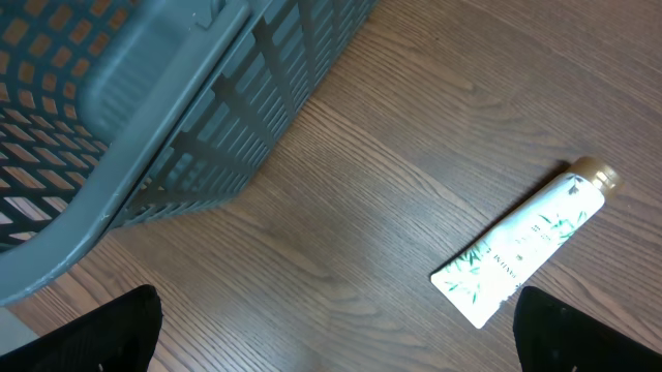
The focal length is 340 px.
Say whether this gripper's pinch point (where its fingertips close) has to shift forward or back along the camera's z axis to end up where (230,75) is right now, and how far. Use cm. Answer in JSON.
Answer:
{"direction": "forward", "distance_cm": 7.9}

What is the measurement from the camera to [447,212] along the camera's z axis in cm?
39.0

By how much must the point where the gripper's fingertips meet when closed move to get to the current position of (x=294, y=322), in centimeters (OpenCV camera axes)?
(-4.3, 12.4, 29.3)

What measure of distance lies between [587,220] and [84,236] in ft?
1.514

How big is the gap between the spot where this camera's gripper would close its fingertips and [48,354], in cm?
6.2

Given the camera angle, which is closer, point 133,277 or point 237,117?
point 237,117

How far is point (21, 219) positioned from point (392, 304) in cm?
33.7

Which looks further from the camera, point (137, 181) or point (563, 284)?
point (563, 284)

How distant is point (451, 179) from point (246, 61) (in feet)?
0.946

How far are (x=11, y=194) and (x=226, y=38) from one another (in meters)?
0.206

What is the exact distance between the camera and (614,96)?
1.285 ft

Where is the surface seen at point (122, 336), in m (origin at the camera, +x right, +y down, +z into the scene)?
(-0.047, 0.033, 0.074)

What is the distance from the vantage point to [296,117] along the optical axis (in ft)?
1.350

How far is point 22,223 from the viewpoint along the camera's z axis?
21.0 centimetres

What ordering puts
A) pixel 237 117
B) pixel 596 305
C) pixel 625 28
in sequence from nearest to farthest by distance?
pixel 237 117 → pixel 596 305 → pixel 625 28

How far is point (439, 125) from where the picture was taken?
0.401m

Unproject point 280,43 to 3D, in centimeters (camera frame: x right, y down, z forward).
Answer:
(-3.1, -8.7, 20.3)

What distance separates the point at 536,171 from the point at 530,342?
0.366 metres

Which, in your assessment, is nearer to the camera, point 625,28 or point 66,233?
point 66,233

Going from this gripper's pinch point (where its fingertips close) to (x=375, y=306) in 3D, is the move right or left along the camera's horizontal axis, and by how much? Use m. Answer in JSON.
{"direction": "right", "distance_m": 0.051}

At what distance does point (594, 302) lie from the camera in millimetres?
371

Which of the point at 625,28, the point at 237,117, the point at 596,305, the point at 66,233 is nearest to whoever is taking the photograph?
the point at 66,233

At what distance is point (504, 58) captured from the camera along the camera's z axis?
1.326ft

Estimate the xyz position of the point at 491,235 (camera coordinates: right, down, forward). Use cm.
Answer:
(17.4, 5.2, 36.7)

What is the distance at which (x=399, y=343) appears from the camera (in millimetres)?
379

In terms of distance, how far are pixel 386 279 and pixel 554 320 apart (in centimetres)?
32.3

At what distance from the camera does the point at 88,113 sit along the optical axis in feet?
1.323
